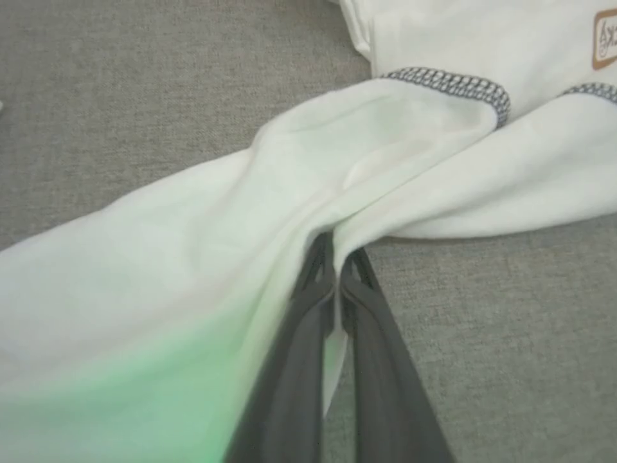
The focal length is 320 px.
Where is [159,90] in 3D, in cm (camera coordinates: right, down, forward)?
(-5.8, -5.6, 12.3)

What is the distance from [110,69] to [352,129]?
101 mm

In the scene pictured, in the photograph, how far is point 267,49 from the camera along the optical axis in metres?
0.130

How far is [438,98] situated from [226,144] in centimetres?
7.9

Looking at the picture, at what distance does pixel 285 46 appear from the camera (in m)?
0.130

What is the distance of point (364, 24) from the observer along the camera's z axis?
12.4 cm

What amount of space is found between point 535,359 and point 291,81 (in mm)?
132

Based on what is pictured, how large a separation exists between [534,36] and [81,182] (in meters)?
0.177

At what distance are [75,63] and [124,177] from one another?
2.38 inches

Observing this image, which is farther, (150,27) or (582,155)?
(150,27)

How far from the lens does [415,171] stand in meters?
0.107

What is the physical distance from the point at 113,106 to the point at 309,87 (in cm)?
7.6

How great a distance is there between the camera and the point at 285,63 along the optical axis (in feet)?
0.418

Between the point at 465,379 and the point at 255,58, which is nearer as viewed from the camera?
the point at 465,379

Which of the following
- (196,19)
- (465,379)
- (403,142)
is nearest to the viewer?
(465,379)

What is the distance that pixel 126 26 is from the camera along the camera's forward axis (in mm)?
134

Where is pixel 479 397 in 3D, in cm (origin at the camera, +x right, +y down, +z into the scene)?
(5.3, 5.1, 9.4)

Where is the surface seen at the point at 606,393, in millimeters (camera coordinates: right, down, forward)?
(95, 52, 93)

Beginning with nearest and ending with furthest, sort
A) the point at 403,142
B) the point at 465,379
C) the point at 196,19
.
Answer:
1. the point at 465,379
2. the point at 403,142
3. the point at 196,19

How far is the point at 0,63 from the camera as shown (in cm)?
12.9

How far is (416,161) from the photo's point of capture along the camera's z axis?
0.109 m

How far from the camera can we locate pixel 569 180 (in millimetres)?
110
